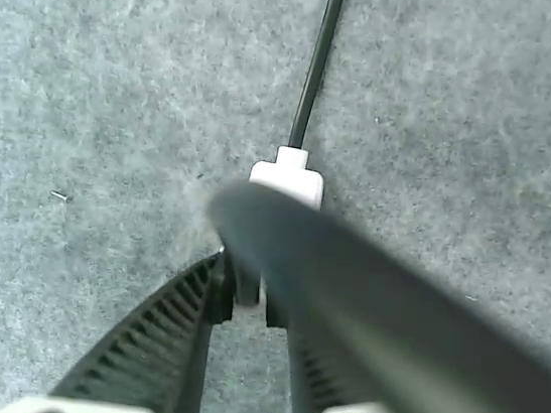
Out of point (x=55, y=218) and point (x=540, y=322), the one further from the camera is point (x=55, y=218).
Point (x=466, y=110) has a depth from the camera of 0.17 m.
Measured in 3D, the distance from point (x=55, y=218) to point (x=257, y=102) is 0.11 m.
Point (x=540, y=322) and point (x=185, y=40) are 0.18 m apart.
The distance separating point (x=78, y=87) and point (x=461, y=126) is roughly 0.16 m.
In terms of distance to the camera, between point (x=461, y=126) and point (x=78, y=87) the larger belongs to point (x=78, y=87).
